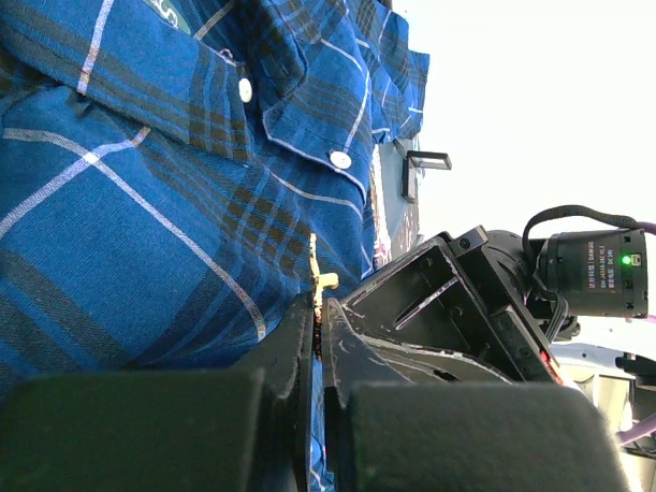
(1) If I'm looking through this camera, how far away is point (545, 38)? Don't use digits.
Solution: twenty-eight inches
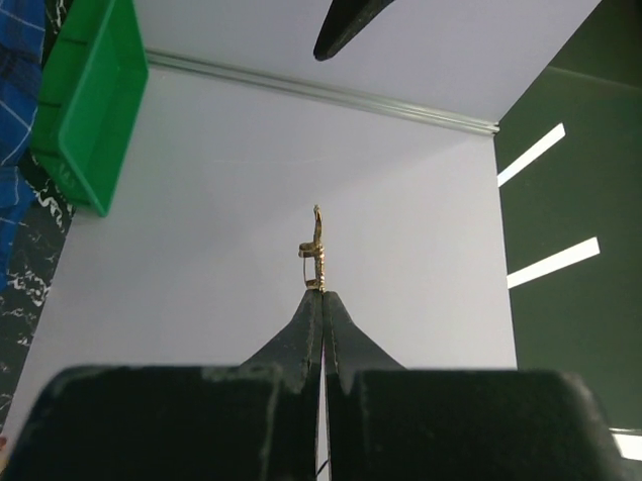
(2) If I'm looking through this camera, how far away is point (403, 263)? Don't use digits.
Solution: thirty-three inches
